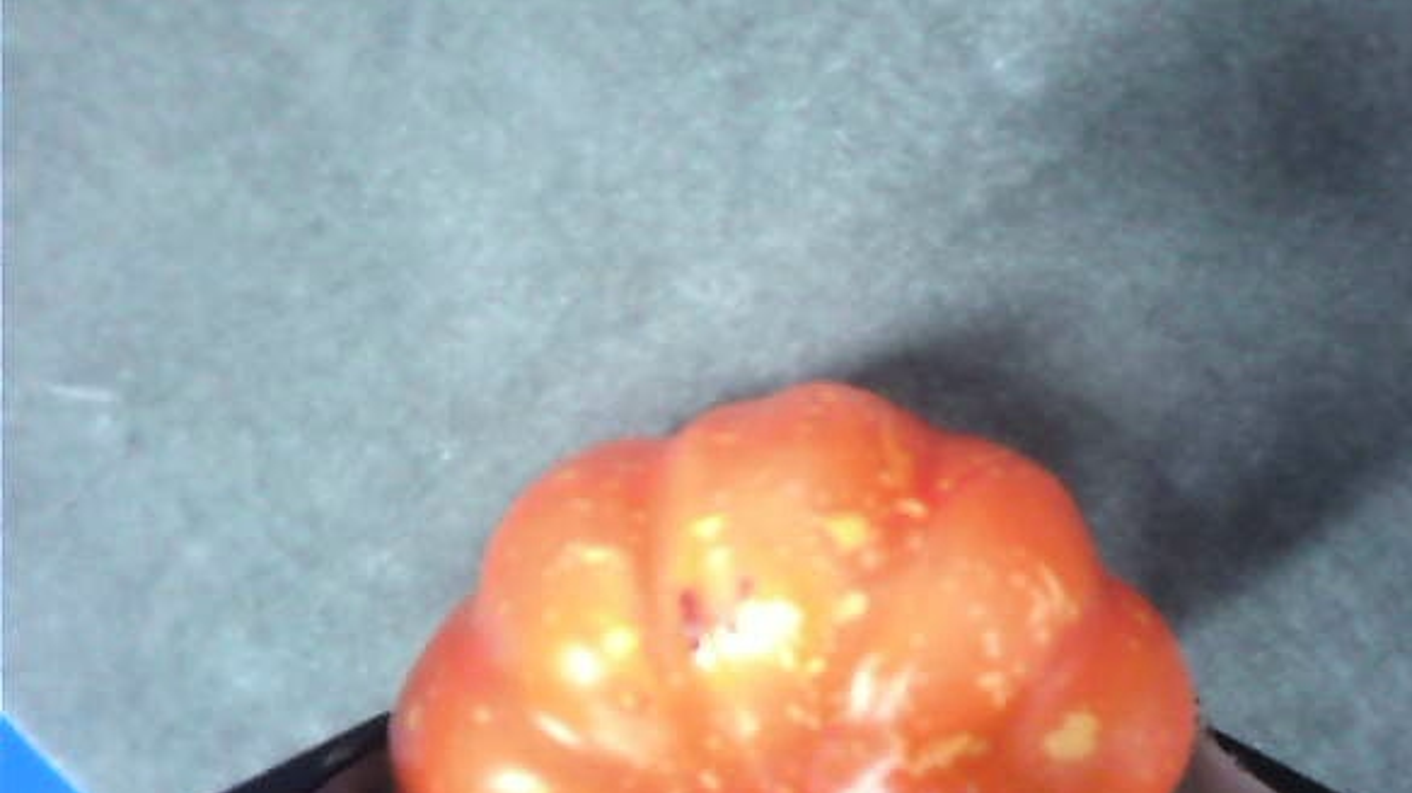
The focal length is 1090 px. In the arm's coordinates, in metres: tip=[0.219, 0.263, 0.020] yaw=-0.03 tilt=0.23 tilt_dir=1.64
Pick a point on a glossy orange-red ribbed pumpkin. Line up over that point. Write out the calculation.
Glossy orange-red ribbed pumpkin: pixel (784, 733)
Going straight down, the gripper lands at: (792, 743)
Gap right in the image ≈ 0.000 m
Gap up in the image ≈ 0.015 m
Image right, in the arm's axes = (cos(yaw), sin(yaw)) = (cos(-0.03), sin(-0.03)) = (1.000, -0.030)
Image up, in the arm's axes = (-sin(yaw), cos(yaw)) = (0.030, 1.000)
Move = gap right * image right + gap up * image up = 0.000 * (1.000, -0.030) + 0.015 * (0.030, 1.000) = (0.000, 0.015) m
Goal = tip + move = (0.219, 0.263) + (0.000, 0.015) = (0.219, 0.278) m
Length of the move = sqrt(0.000^2 + 0.015^2) = 0.015 m
Lined up before moving (within 0.02 m)? 0.015 < 0.02, so yes
